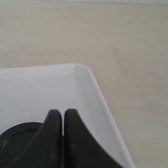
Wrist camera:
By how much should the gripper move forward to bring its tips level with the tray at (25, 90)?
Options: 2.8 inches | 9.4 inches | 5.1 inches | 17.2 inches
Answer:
9.4 inches
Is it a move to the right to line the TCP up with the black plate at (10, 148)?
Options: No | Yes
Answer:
No
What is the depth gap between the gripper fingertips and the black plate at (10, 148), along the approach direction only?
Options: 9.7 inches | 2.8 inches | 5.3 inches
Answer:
5.3 inches
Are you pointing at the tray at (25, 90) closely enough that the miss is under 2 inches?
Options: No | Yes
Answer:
No
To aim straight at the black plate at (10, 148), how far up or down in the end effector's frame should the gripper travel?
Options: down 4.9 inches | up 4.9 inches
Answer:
down 4.9 inches
